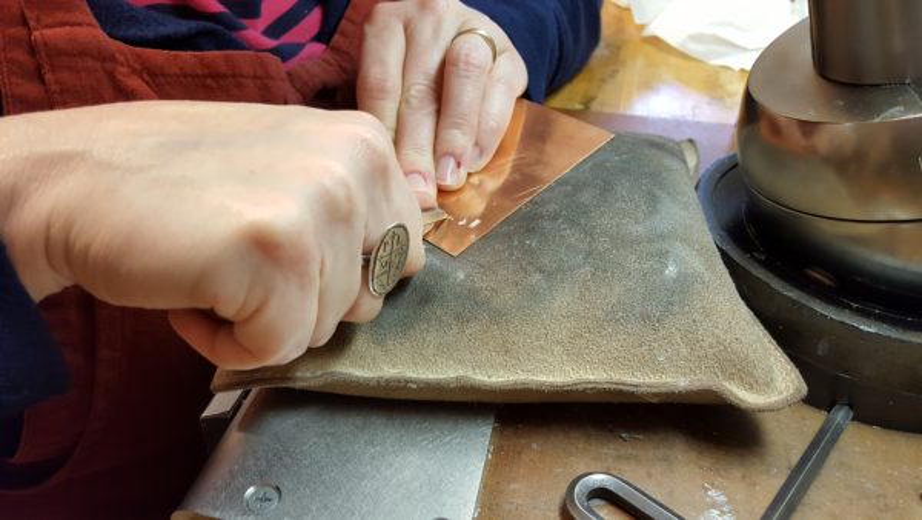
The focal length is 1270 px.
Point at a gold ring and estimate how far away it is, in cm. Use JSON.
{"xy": [388, 259], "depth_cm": 35.8}
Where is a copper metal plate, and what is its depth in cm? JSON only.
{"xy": [514, 174], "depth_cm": 43.5}
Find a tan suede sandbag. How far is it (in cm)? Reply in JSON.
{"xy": [564, 306], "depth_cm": 36.7}
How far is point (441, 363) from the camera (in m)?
0.358
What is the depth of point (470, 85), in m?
0.458
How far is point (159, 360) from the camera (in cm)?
42.4
